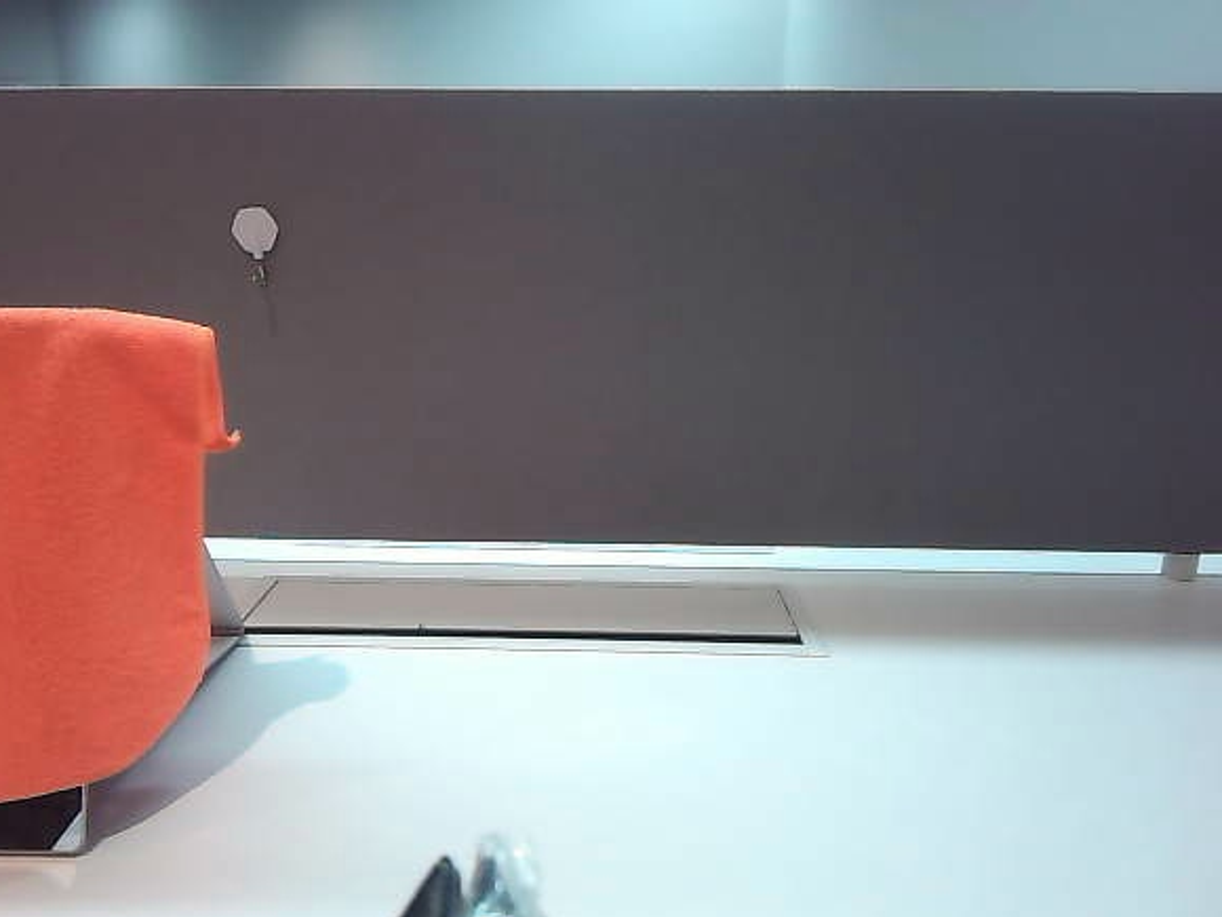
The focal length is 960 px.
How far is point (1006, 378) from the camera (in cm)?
68.5
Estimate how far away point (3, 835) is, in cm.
42.1
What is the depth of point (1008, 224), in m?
0.653
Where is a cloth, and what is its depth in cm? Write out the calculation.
Pixel: (49, 433)
Endpoints: (55, 310), (55, 789)
Apparent size = 789 - 310 = 479 px
Physical size ≈ 20.4 cm
Distance = focal length × physical size / apparent size = 960 × 20.4 / 479 = 40.9 cm
